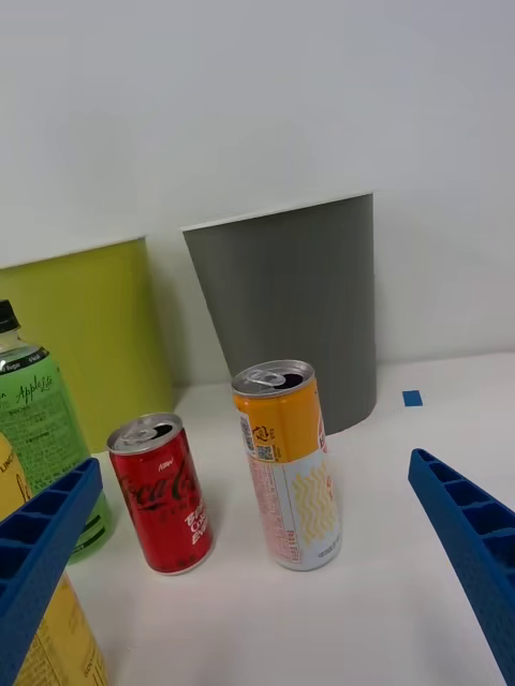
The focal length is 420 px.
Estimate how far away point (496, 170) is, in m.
0.485
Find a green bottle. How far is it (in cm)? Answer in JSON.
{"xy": [37, 411], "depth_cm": 29.5}
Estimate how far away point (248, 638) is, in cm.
24.2
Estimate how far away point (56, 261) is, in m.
0.415
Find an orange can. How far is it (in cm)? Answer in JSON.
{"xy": [281, 420], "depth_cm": 24.2}
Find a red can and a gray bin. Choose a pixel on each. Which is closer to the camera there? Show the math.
Red can: at (155, 467), depth ≈ 26.3 cm
Gray bin: at (313, 284), depth ≈ 37.9 cm
Depths: 26.3 < 37.9
Answer: red can
